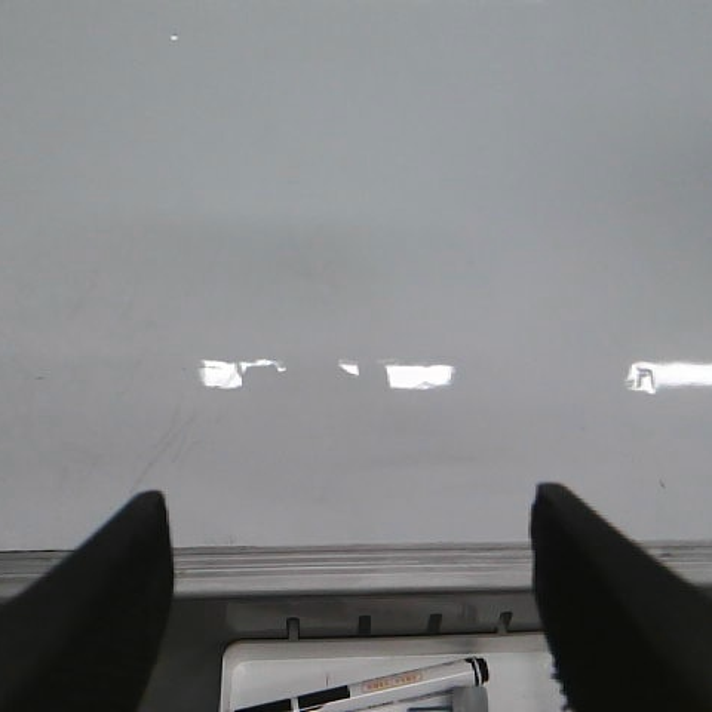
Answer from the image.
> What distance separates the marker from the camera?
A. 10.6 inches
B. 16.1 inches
B
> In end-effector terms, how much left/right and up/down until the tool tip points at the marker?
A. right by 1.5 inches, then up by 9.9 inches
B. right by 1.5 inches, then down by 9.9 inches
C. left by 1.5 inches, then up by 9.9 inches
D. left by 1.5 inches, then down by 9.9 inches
B
